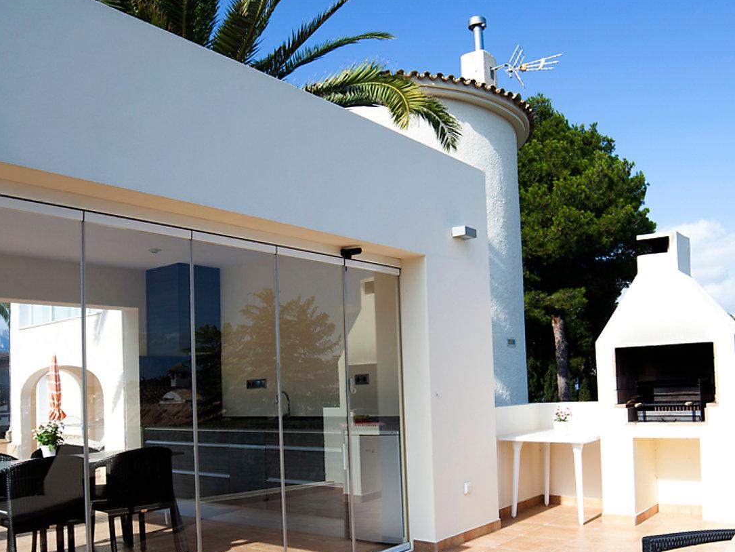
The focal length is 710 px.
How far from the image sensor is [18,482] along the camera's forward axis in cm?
432

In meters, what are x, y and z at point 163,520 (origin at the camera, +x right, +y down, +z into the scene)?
(-1.42, 1.71, 4.86)

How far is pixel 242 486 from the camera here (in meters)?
5.45

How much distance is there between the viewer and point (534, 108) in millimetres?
21133

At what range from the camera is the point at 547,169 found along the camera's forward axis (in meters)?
21.9

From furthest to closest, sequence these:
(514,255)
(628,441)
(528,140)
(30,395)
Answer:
1. (528,140)
2. (514,255)
3. (628,441)
4. (30,395)

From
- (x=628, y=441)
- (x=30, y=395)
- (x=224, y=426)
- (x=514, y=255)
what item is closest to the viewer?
(x=30, y=395)

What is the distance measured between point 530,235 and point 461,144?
6.09 m

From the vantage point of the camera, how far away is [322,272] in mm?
6514

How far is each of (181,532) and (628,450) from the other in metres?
5.45

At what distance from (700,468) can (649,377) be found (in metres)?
1.27

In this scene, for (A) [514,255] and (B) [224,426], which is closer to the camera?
(B) [224,426]

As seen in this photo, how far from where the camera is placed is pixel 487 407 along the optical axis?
26.4ft

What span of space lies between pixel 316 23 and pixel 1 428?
6.81 meters

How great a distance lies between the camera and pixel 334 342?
21.2 ft

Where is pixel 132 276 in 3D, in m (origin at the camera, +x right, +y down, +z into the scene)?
(-1.60, 0.01, 4.89)

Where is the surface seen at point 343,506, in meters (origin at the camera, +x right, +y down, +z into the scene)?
(-0.22, 2.15, 6.46)

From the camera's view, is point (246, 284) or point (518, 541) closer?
point (246, 284)

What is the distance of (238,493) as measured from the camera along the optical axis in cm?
541

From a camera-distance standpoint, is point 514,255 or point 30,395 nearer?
point 30,395

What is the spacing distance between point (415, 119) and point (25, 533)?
11597mm

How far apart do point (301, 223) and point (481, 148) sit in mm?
10889

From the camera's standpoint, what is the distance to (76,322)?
4631mm
